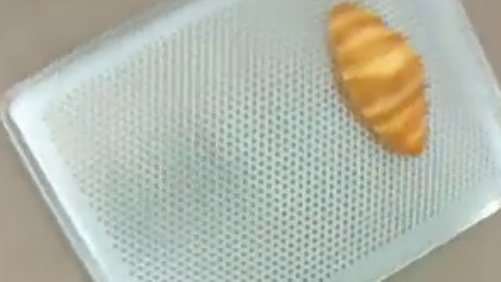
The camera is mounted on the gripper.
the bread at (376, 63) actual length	12.1cm.
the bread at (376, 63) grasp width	7.2cm.
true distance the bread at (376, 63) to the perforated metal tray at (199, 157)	16.9cm.
